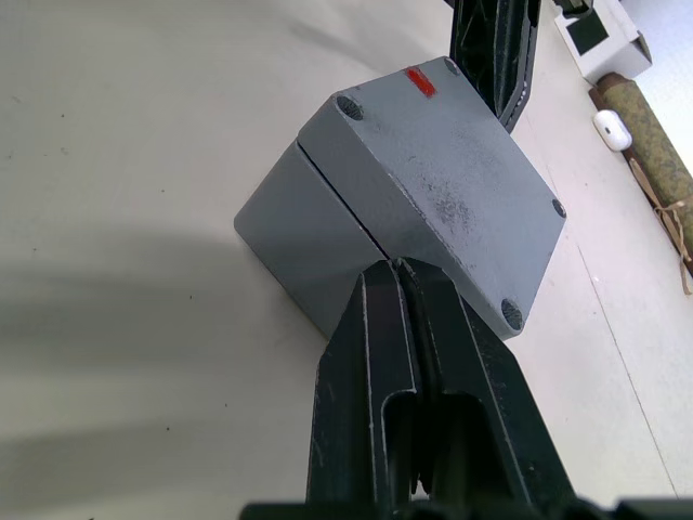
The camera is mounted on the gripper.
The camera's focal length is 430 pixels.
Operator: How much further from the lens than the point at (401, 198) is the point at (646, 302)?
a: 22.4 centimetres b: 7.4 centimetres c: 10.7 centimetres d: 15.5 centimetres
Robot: a
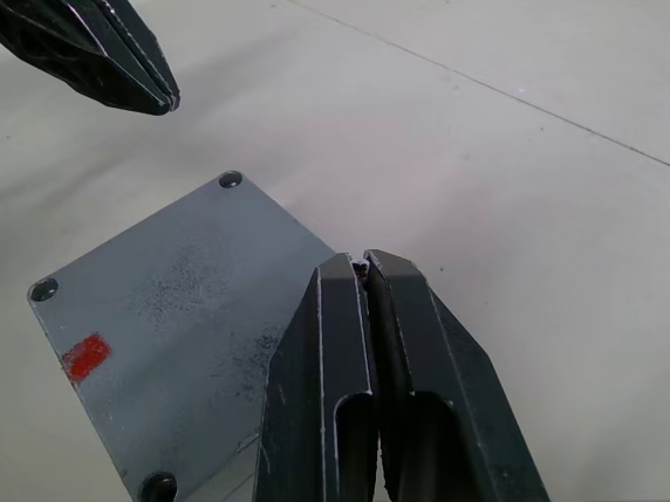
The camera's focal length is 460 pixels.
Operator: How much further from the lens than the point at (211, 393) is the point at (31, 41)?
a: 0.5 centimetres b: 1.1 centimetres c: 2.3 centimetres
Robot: c
